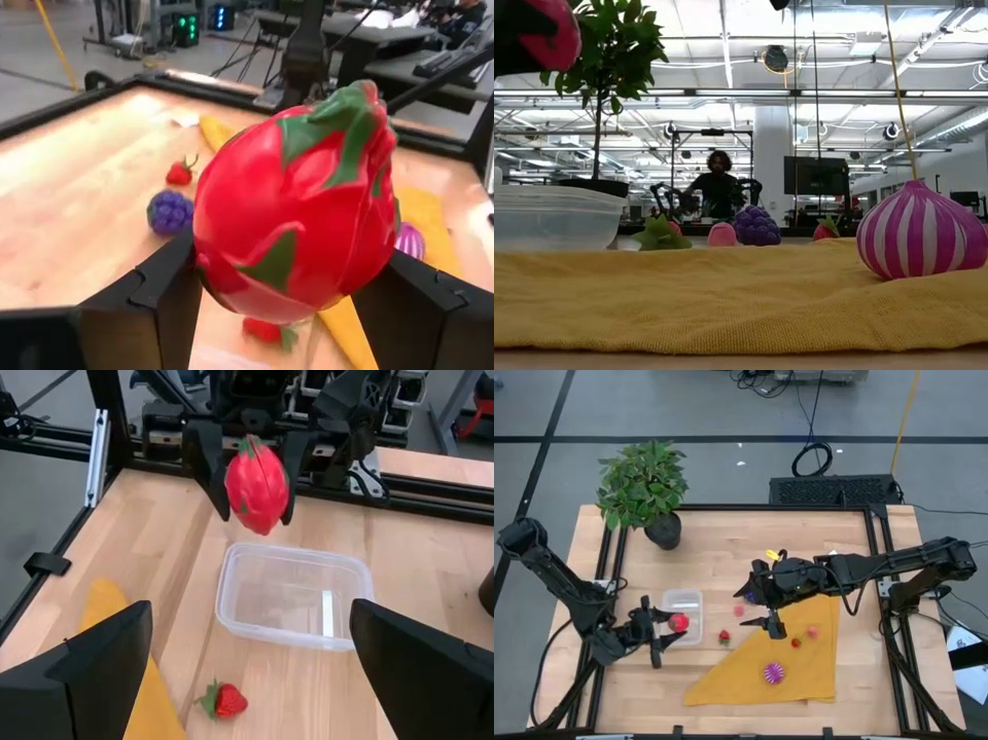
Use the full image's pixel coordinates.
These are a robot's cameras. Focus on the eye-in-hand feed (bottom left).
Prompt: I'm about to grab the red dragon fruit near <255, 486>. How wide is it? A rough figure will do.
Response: 52 mm

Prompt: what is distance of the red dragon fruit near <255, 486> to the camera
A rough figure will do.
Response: 232 mm

